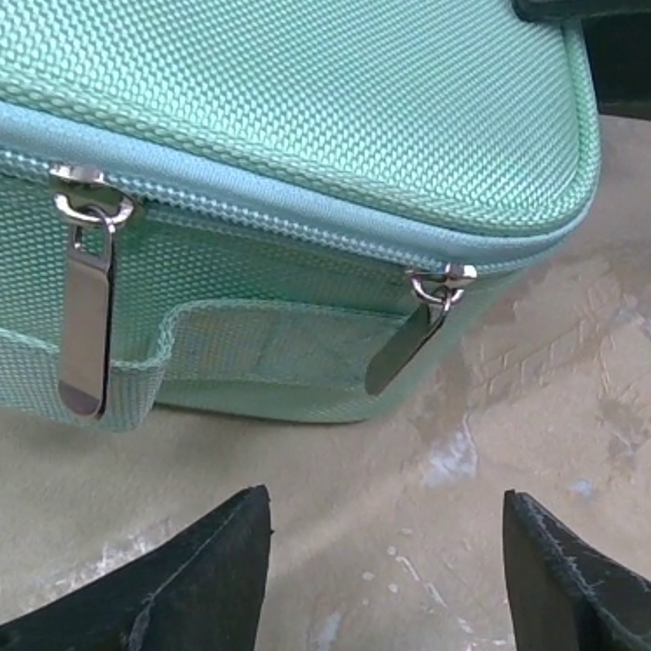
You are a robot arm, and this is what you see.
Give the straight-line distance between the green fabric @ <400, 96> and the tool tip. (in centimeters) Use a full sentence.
The green fabric @ <400, 96> is located 8 centimeters from the end effector's fingertips.
